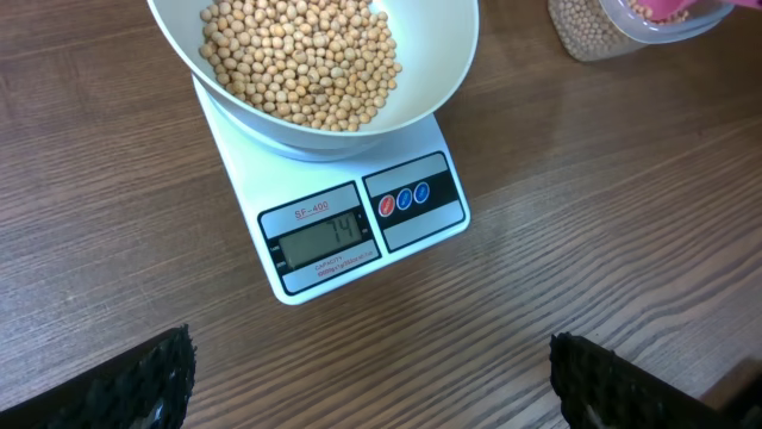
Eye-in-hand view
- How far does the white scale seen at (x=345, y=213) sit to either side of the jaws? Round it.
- left 2 centimetres
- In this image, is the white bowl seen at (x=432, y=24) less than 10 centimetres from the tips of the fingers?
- no
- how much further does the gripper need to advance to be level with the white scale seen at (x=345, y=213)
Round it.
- 16 centimetres
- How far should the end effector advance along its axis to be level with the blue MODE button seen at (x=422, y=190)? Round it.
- 19 centimetres
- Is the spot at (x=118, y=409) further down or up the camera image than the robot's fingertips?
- down
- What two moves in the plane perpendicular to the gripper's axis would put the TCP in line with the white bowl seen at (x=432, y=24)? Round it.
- right 3 centimetres, up 7 centimetres
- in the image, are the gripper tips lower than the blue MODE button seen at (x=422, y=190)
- yes
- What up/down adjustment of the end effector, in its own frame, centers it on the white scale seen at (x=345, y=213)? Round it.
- down 4 centimetres
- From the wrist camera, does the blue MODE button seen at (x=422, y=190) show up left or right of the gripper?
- right
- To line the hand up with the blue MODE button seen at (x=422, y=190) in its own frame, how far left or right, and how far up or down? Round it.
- right 3 centimetres, down 3 centimetres
